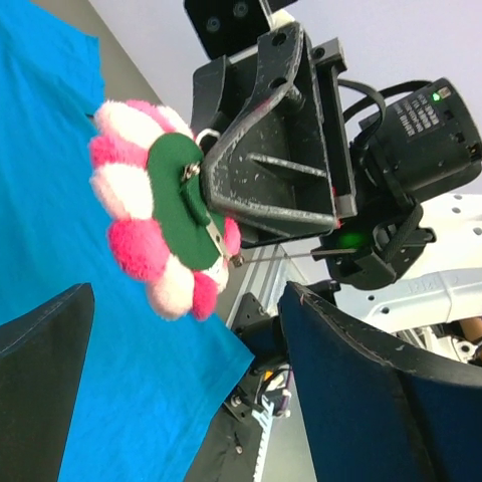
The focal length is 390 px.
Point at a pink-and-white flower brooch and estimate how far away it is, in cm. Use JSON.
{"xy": [148, 241], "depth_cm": 9.6}
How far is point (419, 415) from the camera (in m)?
0.060
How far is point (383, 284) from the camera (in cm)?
30.4
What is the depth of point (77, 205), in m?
0.422
